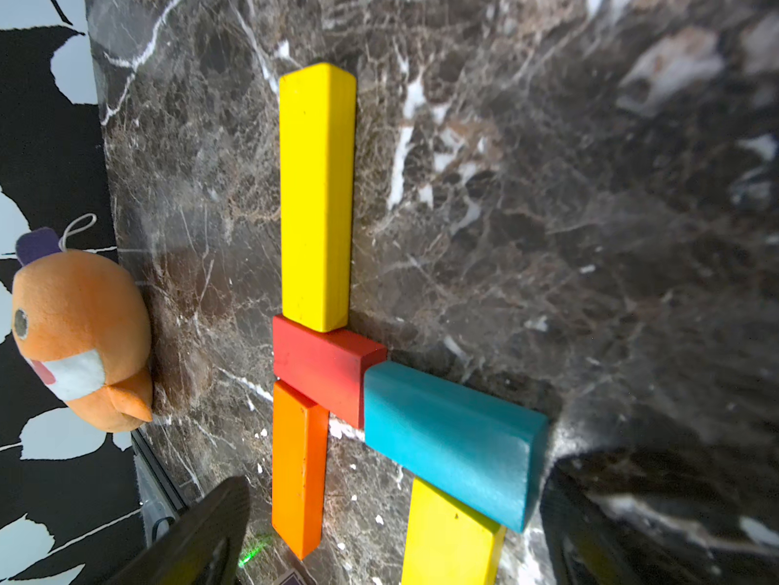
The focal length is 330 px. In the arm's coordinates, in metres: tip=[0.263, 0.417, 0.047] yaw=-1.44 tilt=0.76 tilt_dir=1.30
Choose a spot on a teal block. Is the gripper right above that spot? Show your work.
Teal block: at (467, 439)
Spot straight below the gripper: (426, 460)
Offset right in the image: about 0.014 m
Offset up in the image: about 0.012 m
Image right, in the arm's axes = (cos(yaw), sin(yaw)) = (cos(-1.44), sin(-1.44)) = (0.130, -0.991)
Image up, in the arm's axes = (-sin(yaw), cos(yaw)) = (0.991, 0.130)
Move = offset right * image right + offset up * image up = 0.014 * (0.130, -0.991) + 0.012 * (0.991, 0.130) = (0.014, -0.012) m
New position = tip + move = (0.263, 0.417) + (0.014, -0.012) = (0.277, 0.405) m
Length of the move = sqrt(0.014^2 + (-0.012)^2) = 0.018 m
Lined up (within 0.02 m)? 0.018 < 0.02, so yes
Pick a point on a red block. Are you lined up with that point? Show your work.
Red block: at (321, 362)
Spot straight below the gripper: (426, 460)
Offset right in the image: about -0.052 m
Offset up in the image: about 0.018 m
Image right, in the arm's axes = (cos(yaw), sin(yaw)) = (cos(-1.44), sin(-1.44)) = (0.130, -0.991)
Image up, in the arm's axes = (-sin(yaw), cos(yaw)) = (0.991, 0.130)
Move = offset right * image right + offset up * image up = -0.052 * (0.130, -0.991) + 0.018 * (0.991, 0.130) = (0.011, 0.054) m
New position = tip + move = (0.263, 0.417) + (0.011, 0.054) = (0.274, 0.471) m
Length of the move = sqrt(0.011^2 + 0.054^2) = 0.055 m
Lined up (within 0.02 m)? 0.055 >= 0.02, so no
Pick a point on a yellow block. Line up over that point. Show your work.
Yellow block: at (318, 90)
Spot straight below the gripper: (426, 460)
Offset right in the image: about -0.047 m
Offset up in the image: about 0.112 m
Image right, in the arm's axes = (cos(yaw), sin(yaw)) = (cos(-1.44), sin(-1.44)) = (0.130, -0.991)
Image up, in the arm's axes = (-sin(yaw), cos(yaw)) = (0.991, 0.130)
Move = offset right * image right + offset up * image up = -0.047 * (0.130, -0.991) + 0.112 * (0.991, 0.130) = (0.105, 0.061) m
New position = tip + move = (0.263, 0.417) + (0.105, 0.061) = (0.368, 0.478) m
Length of the move = sqrt(0.105^2 + 0.061^2) = 0.121 m
Lined up already (within 0.02 m)? 0.121 >= 0.02, so no
